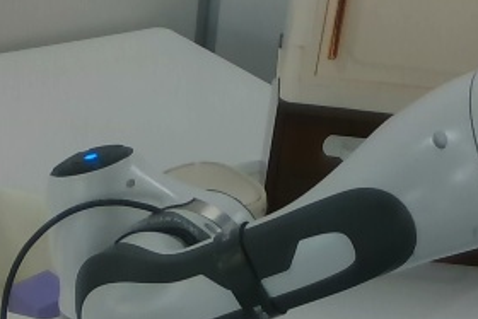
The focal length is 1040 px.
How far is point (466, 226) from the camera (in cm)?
64.7
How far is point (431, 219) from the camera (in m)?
0.644
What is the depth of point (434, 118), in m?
0.646
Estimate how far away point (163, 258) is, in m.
0.710
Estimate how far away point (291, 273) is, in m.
0.668
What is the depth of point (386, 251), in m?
0.646
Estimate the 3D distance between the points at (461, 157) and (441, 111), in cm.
3.5
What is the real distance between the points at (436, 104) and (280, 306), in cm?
16.1
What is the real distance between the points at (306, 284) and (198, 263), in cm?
7.3
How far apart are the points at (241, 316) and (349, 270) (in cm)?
8.2
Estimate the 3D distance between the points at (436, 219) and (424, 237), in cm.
1.4
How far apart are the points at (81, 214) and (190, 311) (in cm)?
15.2
